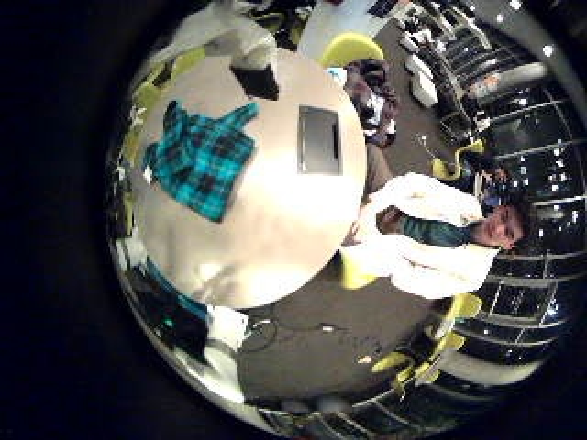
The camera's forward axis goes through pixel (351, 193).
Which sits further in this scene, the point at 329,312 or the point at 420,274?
the point at 329,312

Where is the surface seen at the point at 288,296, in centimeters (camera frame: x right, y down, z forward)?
(-51.8, 83.7, 89.6)

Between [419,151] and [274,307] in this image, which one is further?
[419,151]

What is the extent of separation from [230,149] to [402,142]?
185.3 centimetres

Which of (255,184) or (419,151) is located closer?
(255,184)

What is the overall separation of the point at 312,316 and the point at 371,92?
1745mm

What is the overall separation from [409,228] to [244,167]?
0.721 metres

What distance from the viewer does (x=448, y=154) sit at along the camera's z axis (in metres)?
2.468

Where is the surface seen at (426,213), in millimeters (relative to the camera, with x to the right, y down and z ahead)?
(359, 96, 614)

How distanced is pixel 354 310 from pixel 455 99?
367.3 centimetres

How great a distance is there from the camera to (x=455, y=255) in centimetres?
40.6

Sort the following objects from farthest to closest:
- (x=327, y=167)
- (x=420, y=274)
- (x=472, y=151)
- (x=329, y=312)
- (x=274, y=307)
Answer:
(x=472, y=151), (x=329, y=312), (x=274, y=307), (x=420, y=274), (x=327, y=167)

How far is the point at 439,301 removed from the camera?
5.823 ft

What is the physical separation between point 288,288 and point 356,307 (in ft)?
4.139

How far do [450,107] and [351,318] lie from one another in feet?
15.036

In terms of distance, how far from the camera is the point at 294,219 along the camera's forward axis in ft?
1.108

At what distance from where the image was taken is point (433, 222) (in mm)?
589

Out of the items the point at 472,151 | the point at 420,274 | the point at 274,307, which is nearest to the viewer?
the point at 420,274

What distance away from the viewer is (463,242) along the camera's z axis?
0.464 metres

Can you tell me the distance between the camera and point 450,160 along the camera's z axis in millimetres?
2470

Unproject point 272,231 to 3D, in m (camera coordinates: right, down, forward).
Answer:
(-0.199, 0.095, 0.306)

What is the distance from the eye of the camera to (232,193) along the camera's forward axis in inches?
10.50

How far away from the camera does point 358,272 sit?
0.715 metres
